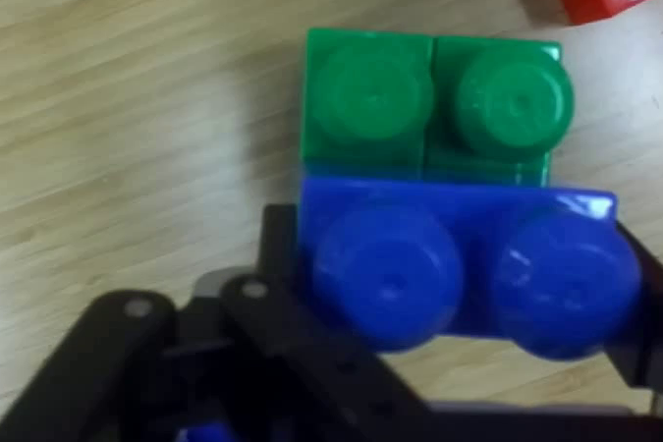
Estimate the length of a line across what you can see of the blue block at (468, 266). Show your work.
Actual size ≈ 3.2 cm
Edge pixels: (465, 334), (473, 184)
Size in the image = √((473 - 465)² + (334 - 184)²) = 150 px
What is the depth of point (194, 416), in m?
0.12
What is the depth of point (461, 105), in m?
0.17
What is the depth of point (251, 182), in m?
0.27
